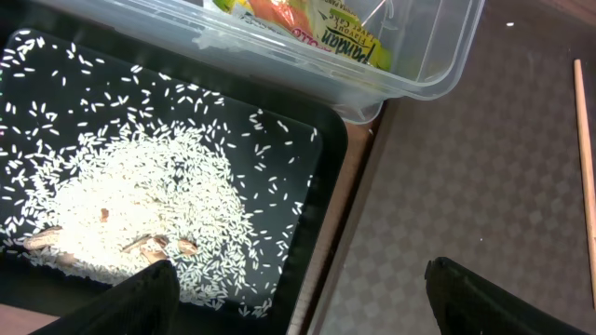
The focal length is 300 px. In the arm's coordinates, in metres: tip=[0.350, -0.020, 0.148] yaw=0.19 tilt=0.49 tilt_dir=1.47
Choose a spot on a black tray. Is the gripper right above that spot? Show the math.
Black tray: pixel (38, 289)
Going straight down, the gripper lands at: (270, 211)
Error right in the picture ~ -0.167 m
Error up in the picture ~ -0.054 m
Picture right, in the arm's axes = (cos(yaw), sin(yaw)) = (cos(0.19), sin(0.19)) = (0.982, 0.189)
Picture up, in the arm's axes = (-sin(yaw), cos(yaw)) = (-0.189, 0.982)
Move = error right * picture right + error up * picture up = -0.167 * (0.982, 0.189) + (-0.054) * (-0.189, 0.982) = (-0.154, -0.085) m
Goal = tip + move = (0.350, -0.020) + (-0.154, -0.085) = (0.196, -0.105) m
Length of the move = sqrt((-0.154)**2 + (-0.085)**2) = 0.176 m
Lined up (within 0.02 m)? 0.176 >= 0.02, so no
